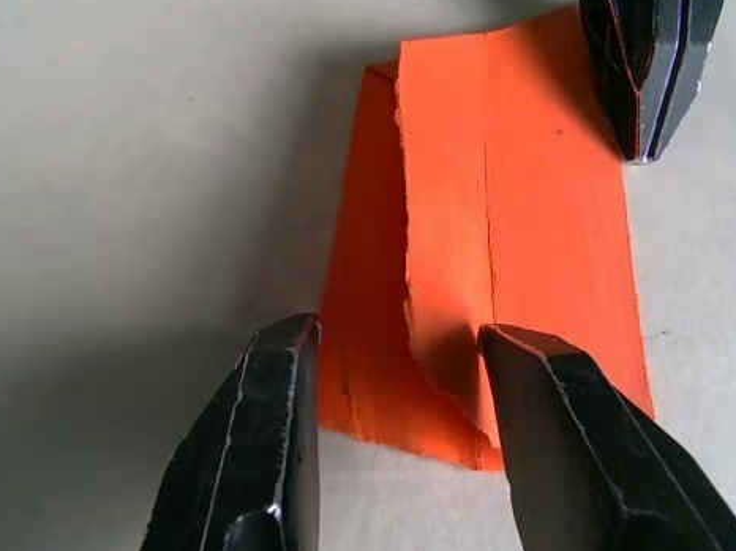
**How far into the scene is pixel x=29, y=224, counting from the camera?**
9.7 cm

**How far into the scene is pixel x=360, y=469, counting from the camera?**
10.2 cm

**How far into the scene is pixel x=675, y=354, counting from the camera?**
14.3 cm

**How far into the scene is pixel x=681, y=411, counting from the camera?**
13.7 cm

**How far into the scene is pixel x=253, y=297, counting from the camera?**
10.8 cm

